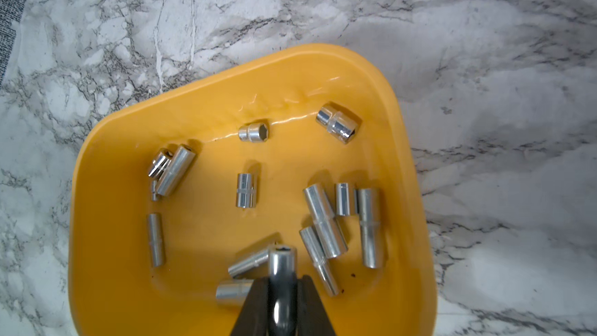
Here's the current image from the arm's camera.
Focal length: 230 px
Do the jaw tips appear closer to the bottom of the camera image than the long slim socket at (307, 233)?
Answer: Yes
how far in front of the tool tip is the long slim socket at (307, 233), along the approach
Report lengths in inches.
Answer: 2.6 inches
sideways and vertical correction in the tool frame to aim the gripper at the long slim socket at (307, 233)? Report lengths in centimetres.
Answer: Right 1.6 centimetres, down 3.1 centimetres
